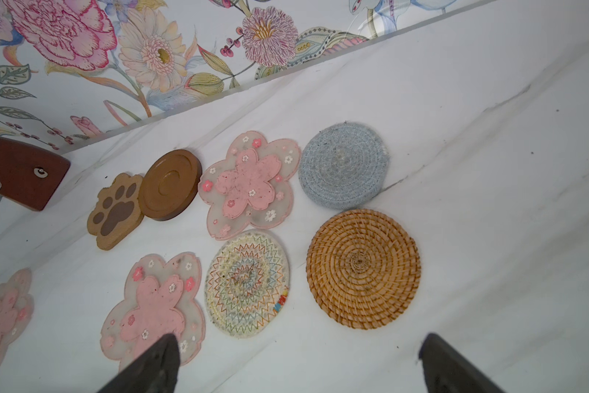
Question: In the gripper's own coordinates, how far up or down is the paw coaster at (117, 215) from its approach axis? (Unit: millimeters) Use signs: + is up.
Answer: -99

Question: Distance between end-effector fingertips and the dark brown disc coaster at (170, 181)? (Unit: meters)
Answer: 0.350

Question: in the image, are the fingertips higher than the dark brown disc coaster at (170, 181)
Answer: no

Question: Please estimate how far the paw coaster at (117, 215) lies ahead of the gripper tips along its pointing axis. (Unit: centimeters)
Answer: 28.4

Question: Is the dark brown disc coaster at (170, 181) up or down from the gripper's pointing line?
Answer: down

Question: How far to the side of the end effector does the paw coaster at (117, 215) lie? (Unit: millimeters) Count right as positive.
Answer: -281

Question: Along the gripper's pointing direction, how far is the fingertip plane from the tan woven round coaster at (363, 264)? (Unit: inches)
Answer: 5.0

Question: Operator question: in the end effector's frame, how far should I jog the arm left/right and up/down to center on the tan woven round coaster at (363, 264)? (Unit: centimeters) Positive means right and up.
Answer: (+6.6, -6.4)

